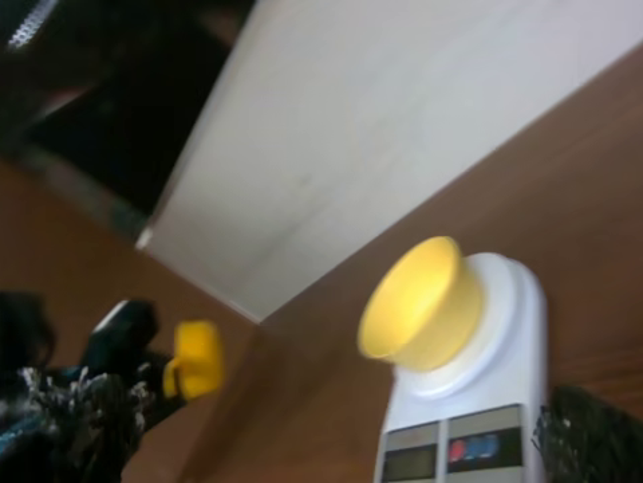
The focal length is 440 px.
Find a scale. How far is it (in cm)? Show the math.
Pixel: (466, 403)
Opposite edges: (389, 360), (545, 360)
Apparent span = 545 − 389 = 156 px
Actual span ≈ 11.3 cm
Distance from the camera = focal length × actual span / apparent span = 440 × 11.3 / 156 = 31.9 cm
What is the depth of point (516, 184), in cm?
51.2
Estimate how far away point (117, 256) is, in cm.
105.8
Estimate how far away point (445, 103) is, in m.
0.600
